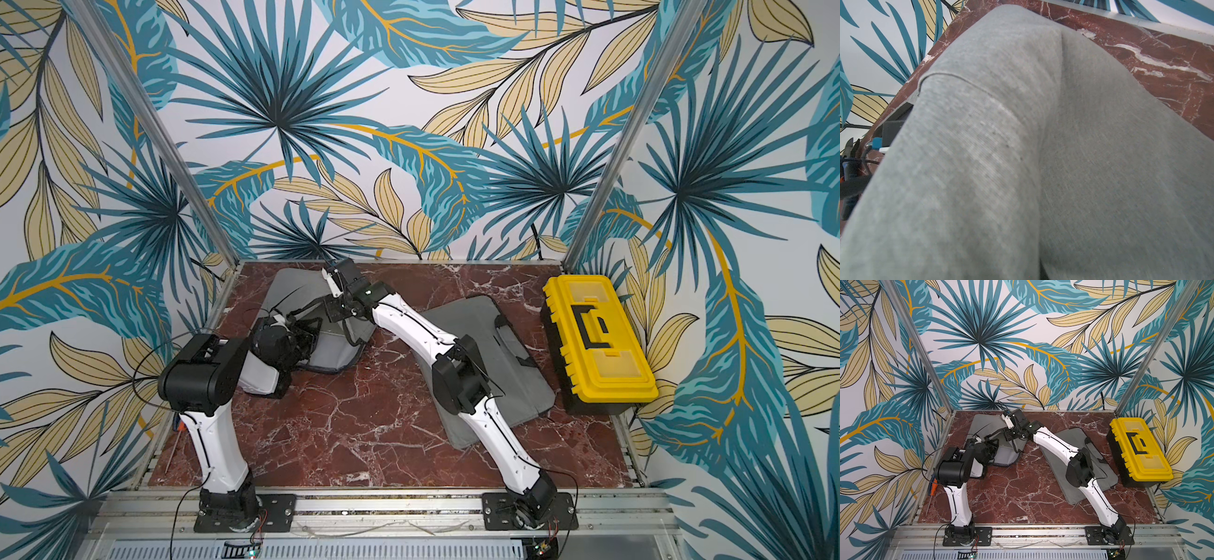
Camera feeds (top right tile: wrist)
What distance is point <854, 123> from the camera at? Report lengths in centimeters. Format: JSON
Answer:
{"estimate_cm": 33.9}
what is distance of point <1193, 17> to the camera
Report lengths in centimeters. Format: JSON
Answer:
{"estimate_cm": 24.8}
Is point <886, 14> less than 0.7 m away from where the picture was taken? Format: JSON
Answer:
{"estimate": true}
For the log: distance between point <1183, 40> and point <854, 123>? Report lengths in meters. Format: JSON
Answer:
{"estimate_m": 0.648}
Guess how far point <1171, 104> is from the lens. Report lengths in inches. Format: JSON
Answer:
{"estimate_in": 8.7}
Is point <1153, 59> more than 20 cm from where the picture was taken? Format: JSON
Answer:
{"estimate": true}
